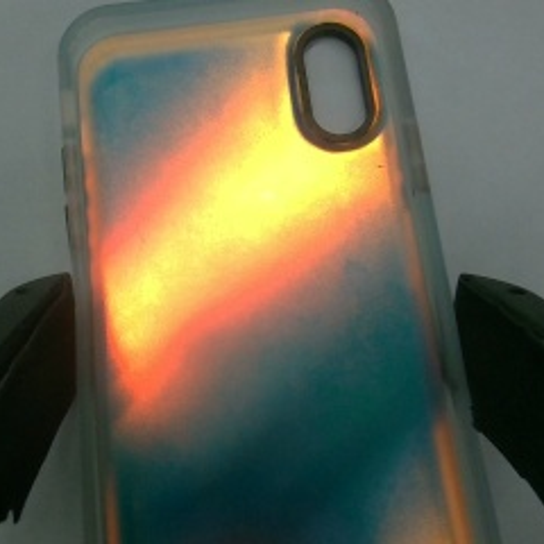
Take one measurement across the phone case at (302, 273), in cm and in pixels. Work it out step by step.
Actual size ≈ 7.1 cm
Edges: (79, 294), (442, 261)
Apparent size = sqrt((442 - 79)^2 + (294 - 261)^2) = 364 px
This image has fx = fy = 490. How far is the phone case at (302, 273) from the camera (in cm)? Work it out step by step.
Distance from the camera = focal length * actual size / apparent size = 490 * 7.1 / 364 = 9.6 cm
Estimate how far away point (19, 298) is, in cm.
8.4
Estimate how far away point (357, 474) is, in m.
0.084
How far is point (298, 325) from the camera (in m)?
0.089
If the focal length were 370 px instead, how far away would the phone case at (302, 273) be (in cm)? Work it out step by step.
Distance from the camera = focal length * actual size / apparent size = 370 * 7.1 / 364 = 7.2 cm
